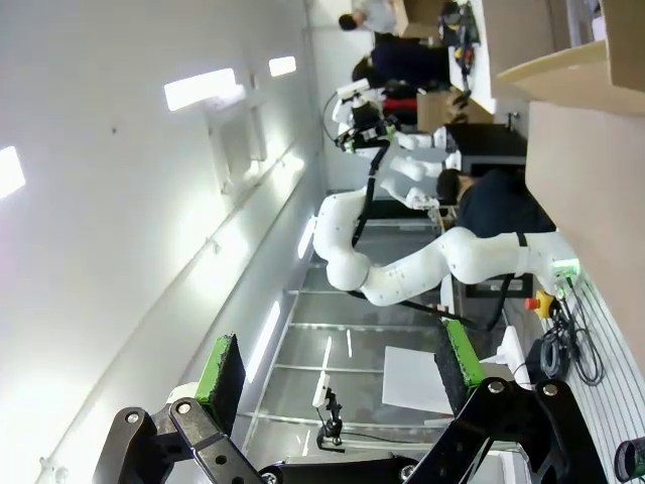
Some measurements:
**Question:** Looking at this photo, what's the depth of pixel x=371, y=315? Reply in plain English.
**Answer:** The camera sees pixel x=371, y=315 at a depth of 14.5 feet.

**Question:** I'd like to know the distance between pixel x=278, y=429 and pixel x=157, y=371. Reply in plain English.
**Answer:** distance from pixel x=278, y=429 to pixel x=157, y=371 is roughly 4.5 feet

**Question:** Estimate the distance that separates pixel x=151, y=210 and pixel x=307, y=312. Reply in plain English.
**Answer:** In the real scene, pixel x=151, y=210 and pixel x=307, y=312 are separated by 8.6 feet, point to point.

